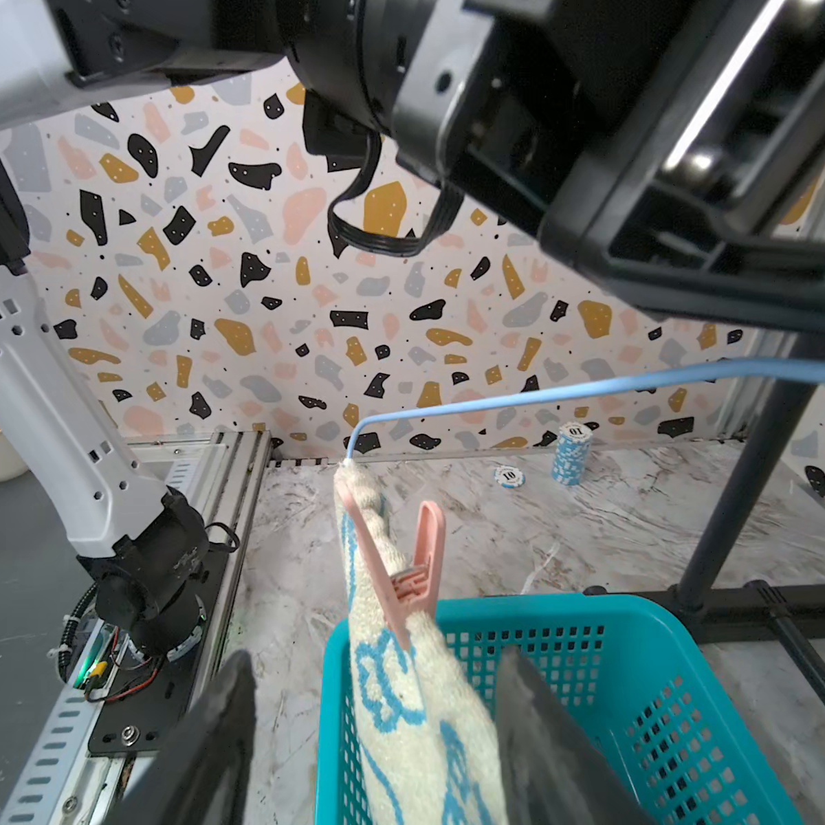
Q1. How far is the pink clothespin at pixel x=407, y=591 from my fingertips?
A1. ~8 centimetres.

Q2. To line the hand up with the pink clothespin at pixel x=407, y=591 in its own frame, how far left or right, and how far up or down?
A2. Right: 1 centimetre, down: 4 centimetres.

